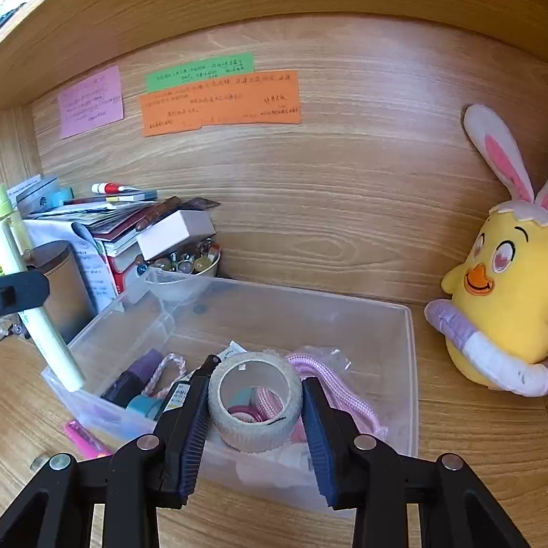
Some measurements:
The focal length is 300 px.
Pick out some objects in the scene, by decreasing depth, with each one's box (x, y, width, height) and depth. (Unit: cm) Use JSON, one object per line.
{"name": "clear plastic bin", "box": [43, 269, 376, 241], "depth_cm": 32.4}
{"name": "white small box", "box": [138, 210, 78, 51], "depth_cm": 31.8}
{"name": "pink paper note", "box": [58, 66, 66, 73], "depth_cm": 31.1}
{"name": "pink braided rope", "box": [141, 353, 46, 47], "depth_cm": 28.6}
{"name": "orange paper note", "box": [139, 70, 161, 66], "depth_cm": 26.4}
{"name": "green paper note", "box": [146, 53, 109, 39], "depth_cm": 25.3}
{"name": "pink braided rope", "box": [252, 353, 136, 89], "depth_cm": 22.1}
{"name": "bright pink pen", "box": [64, 420, 50, 39], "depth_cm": 21.0}

